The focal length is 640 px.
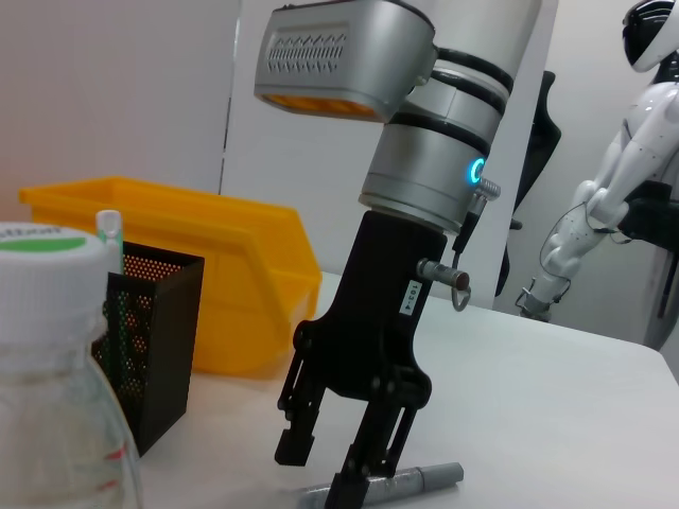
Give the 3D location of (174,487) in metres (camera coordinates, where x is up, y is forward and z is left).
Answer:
(-0.126, 0.357, 0.086)

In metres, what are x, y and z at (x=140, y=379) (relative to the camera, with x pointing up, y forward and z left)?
(-0.069, 0.364, 0.108)

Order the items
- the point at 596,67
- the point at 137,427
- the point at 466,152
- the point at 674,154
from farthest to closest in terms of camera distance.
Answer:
the point at 596,67 → the point at 674,154 → the point at 137,427 → the point at 466,152

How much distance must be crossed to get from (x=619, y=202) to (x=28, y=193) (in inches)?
63.80

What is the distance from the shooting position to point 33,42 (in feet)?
1.839

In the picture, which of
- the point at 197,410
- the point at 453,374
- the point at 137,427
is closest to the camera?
the point at 137,427

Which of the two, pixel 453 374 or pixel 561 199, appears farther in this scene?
pixel 561 199

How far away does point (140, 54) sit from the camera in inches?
27.33

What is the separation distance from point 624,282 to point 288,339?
2.160 m

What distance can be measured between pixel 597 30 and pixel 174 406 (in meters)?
2.245

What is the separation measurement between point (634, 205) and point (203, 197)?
1526mm

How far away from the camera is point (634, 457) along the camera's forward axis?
0.477m

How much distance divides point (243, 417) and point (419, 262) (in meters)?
0.191

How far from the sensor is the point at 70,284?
125 millimetres

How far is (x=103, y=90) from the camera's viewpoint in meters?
0.654

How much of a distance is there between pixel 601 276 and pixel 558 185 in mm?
368

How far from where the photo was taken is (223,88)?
2.840 ft

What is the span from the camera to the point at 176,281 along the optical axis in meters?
0.375

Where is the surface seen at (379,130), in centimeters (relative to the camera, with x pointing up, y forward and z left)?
(16.3, 83.3, -6.0)

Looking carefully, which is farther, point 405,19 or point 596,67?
point 596,67

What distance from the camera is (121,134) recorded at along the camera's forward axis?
69.3cm

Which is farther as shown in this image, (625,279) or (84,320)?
(625,279)

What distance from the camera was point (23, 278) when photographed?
4.71 inches
